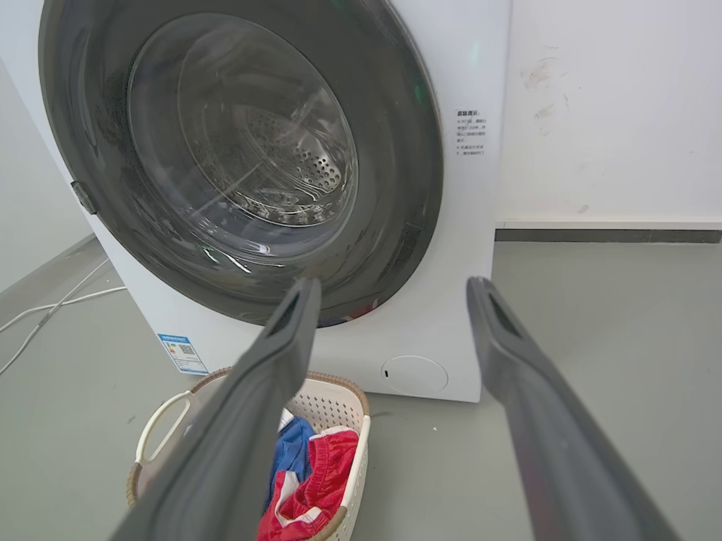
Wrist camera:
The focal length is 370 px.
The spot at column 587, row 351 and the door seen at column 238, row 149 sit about 74.6 centimeters from each other.
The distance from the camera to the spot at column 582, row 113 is 85.4 centimeters.
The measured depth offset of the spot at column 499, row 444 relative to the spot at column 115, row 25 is 21.9 centimeters.
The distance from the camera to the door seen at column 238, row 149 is 50.9 centimeters.
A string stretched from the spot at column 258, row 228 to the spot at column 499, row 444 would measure 53.0 centimeters.
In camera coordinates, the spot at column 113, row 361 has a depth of 91.9 centimeters.
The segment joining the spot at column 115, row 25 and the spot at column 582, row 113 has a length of 92.6 centimeters.
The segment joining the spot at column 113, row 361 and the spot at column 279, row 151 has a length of 74.7 centimeters.
